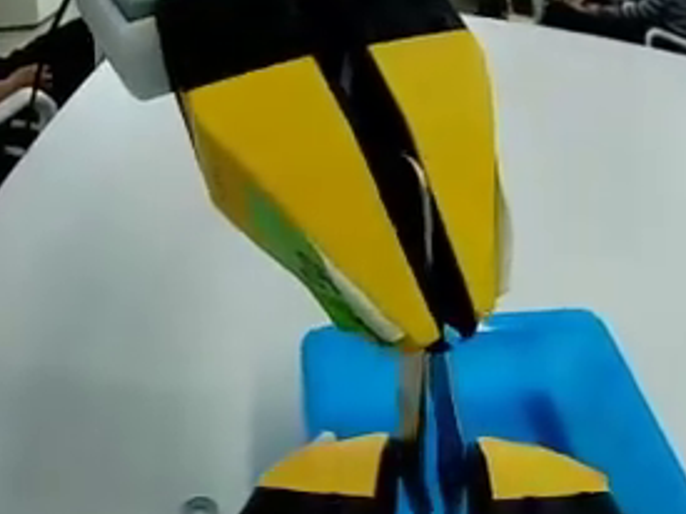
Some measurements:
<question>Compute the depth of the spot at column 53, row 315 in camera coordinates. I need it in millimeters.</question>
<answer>246 millimeters</answer>
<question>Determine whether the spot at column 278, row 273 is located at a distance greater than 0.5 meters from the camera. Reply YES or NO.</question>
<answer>NO</answer>
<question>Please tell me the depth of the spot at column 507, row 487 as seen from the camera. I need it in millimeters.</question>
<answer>85 millimeters</answer>
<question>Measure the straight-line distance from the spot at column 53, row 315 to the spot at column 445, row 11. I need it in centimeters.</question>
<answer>24.6 centimeters</answer>
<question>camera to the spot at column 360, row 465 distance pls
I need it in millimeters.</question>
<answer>97 millimeters</answer>
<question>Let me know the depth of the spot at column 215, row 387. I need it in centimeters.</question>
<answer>22.7 centimeters</answer>
